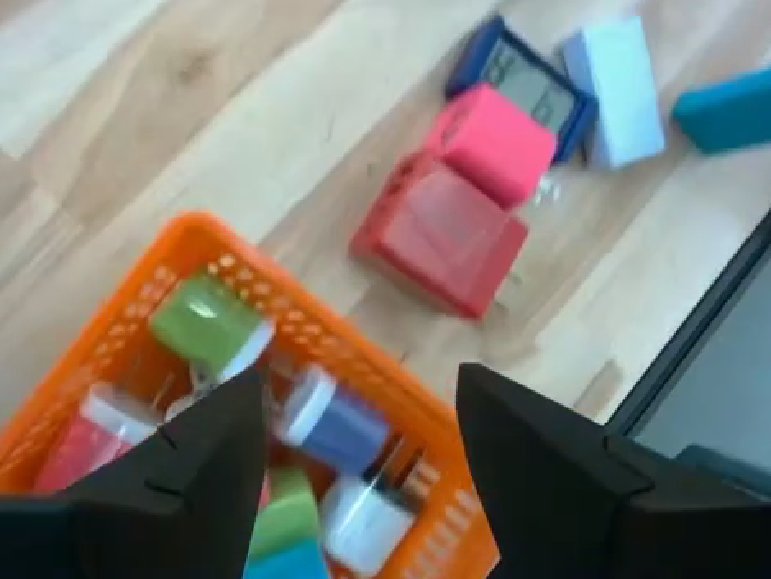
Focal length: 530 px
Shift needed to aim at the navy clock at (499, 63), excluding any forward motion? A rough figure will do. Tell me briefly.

That's 6 cm right and 7 cm up.

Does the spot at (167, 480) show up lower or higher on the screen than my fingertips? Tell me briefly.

The spot at (167, 480) is lower in the camera image.

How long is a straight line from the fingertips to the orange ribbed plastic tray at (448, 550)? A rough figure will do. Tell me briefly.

12 cm.

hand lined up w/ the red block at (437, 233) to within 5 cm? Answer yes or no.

Yes

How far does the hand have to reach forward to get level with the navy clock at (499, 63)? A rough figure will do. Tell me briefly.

14 cm more.

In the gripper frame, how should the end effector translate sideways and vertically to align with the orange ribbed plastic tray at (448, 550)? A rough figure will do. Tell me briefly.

Shift 4 cm right and 10 cm down.

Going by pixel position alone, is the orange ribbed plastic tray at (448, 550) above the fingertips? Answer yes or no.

No.

